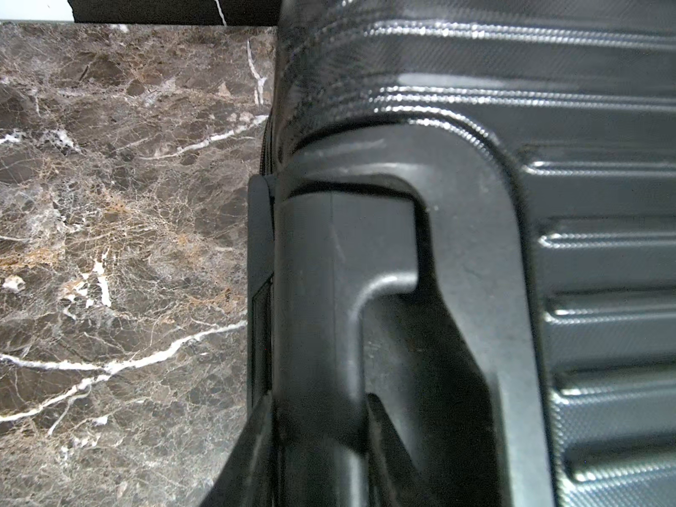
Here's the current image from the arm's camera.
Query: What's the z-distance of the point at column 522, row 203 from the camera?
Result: 8.8 cm
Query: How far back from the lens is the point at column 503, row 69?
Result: 8.3 cm
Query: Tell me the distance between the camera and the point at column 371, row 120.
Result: 7.5 cm
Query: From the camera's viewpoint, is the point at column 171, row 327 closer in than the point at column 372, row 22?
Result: no
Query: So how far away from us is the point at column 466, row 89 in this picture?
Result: 8.0 cm
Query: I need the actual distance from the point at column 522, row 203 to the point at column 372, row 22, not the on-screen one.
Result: 6.4 cm
